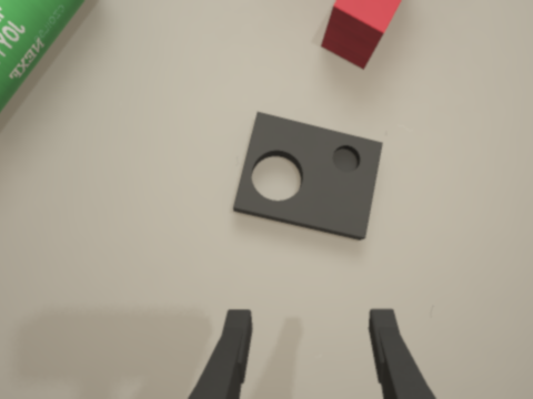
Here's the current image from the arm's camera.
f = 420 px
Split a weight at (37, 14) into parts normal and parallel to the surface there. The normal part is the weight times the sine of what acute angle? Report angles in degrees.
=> 17 degrees
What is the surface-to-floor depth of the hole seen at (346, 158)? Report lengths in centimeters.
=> 0.8 centimeters
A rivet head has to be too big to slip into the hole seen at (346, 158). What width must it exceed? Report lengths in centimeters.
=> 1.7 centimeters
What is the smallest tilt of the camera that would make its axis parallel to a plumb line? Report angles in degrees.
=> 11 degrees
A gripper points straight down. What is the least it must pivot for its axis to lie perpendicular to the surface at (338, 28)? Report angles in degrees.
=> 90 degrees
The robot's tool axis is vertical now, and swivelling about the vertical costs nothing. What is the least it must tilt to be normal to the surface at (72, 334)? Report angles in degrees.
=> 0 degrees
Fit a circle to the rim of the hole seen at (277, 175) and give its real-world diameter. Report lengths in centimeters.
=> 3.1 centimeters
